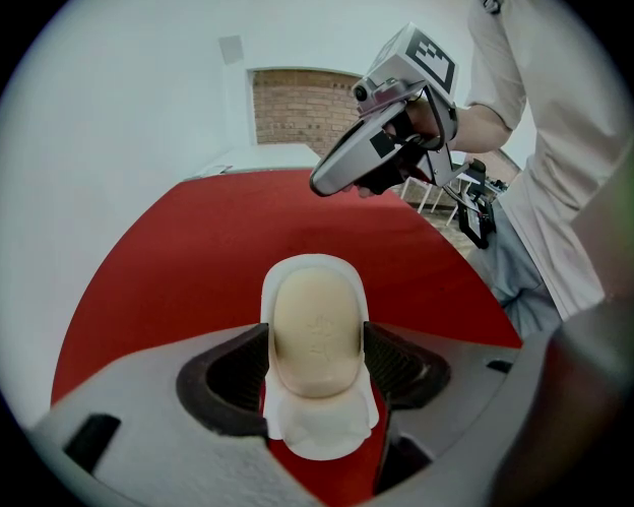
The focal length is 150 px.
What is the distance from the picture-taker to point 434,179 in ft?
0.424

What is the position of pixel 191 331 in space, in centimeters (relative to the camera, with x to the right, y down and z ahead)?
(-14.2, 8.9, 13.5)

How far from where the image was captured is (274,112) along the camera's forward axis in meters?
1.091

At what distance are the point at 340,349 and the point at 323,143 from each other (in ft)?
5.883

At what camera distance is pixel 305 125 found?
1240 mm

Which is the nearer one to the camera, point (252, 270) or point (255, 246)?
point (252, 270)

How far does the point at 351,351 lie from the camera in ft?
0.282

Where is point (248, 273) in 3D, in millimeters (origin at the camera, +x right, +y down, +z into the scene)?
(-94, 28, 201)

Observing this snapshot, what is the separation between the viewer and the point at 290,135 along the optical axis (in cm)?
128.3

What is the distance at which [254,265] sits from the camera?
21.1 centimetres

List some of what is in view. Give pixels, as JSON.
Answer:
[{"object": "white soap dish", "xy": [320, 430]}]

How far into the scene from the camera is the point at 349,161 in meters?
0.112

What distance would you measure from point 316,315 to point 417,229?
32.9 cm

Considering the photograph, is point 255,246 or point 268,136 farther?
point 268,136

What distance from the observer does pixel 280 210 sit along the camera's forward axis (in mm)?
323

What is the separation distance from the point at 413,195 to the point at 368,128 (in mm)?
2444

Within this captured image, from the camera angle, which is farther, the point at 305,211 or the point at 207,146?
the point at 207,146

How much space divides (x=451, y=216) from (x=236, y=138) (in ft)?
9.929
